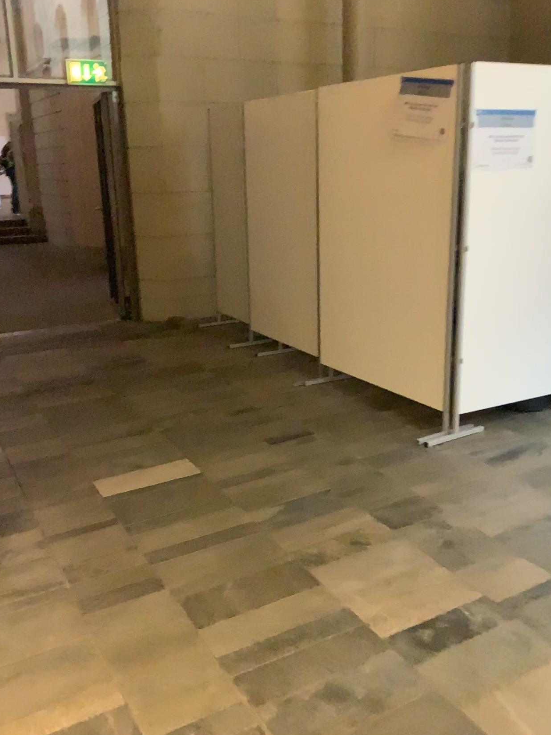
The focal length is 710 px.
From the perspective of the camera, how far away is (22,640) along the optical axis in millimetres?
2371

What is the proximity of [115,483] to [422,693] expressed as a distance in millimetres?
1855

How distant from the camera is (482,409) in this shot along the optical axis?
160 inches

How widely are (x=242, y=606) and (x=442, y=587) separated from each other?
722 mm

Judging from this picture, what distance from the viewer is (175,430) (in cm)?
408

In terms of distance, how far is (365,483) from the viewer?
339 centimetres

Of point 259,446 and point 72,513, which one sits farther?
point 259,446

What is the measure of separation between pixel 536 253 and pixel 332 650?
252 centimetres

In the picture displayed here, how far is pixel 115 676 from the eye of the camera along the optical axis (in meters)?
2.18

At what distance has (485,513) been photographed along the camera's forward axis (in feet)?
10.1

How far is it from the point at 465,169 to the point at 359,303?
117cm

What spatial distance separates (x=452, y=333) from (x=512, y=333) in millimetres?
425

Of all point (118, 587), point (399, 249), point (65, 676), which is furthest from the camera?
point (399, 249)

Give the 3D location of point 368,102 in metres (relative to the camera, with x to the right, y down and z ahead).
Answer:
(0.53, -1.51, 4.01)

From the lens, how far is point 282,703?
2.06m

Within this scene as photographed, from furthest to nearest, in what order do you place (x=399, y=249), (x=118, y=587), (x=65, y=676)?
1. (x=399, y=249)
2. (x=118, y=587)
3. (x=65, y=676)

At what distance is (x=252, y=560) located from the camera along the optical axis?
279 cm

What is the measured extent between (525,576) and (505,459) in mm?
1047

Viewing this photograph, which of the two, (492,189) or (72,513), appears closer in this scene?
(72,513)

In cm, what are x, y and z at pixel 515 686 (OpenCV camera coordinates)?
(70, 93, 208)

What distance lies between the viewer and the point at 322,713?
2.02 metres

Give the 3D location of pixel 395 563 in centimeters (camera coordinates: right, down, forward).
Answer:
(46, 75, 273)

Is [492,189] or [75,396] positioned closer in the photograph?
[492,189]
